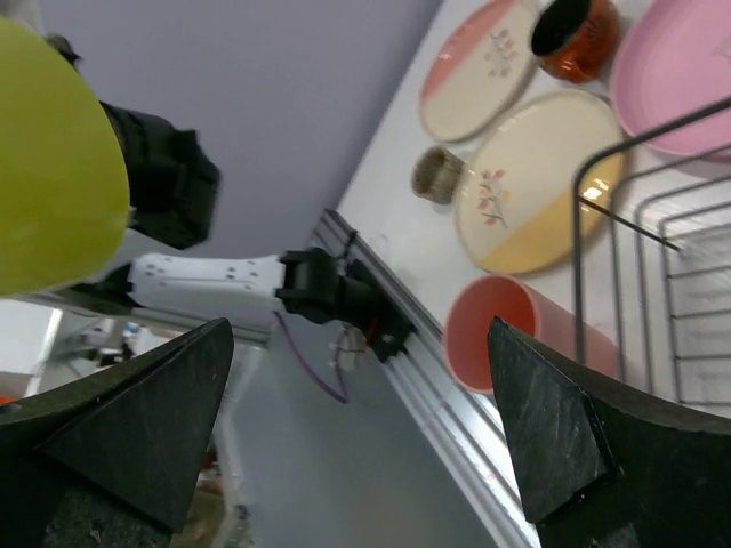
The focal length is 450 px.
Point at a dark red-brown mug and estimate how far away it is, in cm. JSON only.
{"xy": [575, 39], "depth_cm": 42.1}
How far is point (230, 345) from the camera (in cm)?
14.5
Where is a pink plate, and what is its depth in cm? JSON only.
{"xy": [671, 71], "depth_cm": 39.2}
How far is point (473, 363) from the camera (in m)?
0.35
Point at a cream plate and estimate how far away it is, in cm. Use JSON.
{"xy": [514, 191], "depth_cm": 50.0}
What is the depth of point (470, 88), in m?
0.62
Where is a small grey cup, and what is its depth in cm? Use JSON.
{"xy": [438, 171], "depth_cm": 61.6}
